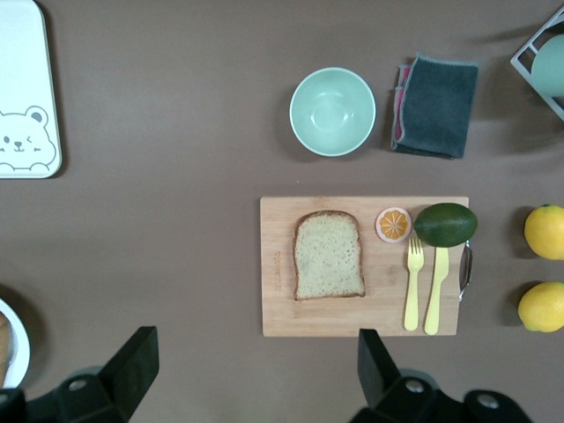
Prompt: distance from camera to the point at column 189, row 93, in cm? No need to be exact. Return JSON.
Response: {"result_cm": 53}

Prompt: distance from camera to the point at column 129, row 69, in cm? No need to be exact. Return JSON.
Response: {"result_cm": 52}

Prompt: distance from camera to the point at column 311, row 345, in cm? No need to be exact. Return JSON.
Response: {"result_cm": 60}

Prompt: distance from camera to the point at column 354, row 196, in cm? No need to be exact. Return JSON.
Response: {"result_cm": 55}

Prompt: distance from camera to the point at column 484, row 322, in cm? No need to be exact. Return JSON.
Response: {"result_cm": 58}

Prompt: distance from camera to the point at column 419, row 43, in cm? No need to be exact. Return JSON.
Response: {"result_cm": 51}

